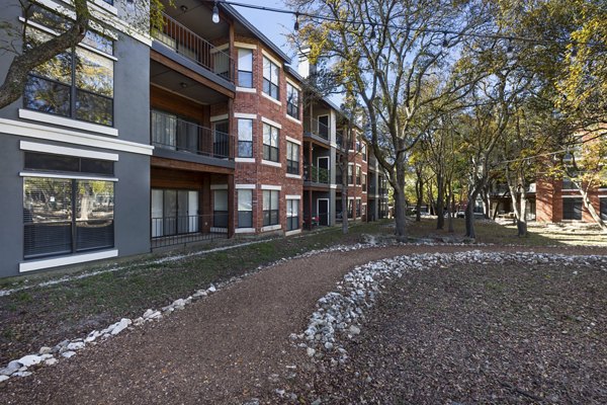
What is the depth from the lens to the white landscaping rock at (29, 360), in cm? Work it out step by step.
Opposite edges: (19, 363), (41, 357)
Real size parallel to the image plane ≈ 26.8 cm
Apparent size = √((41 − 19)² + (363 − 357)²) = 23 px
Focal length ≈ 280 px
Distance = focal length × real size / apparent size = 280 × 26.8 / 23 = 326.3 cm
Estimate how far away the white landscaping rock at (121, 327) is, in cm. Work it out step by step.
Opposite edges: (110, 333), (131, 319)
Real size parallel to the image plane ≈ 36.5 cm
Apparent size = √((131 − 110)² + (333 − 319)²) = 25 px
Distance = focal length × real size / apparent size = 280 × 36.5 / 25 = 408.8 cm
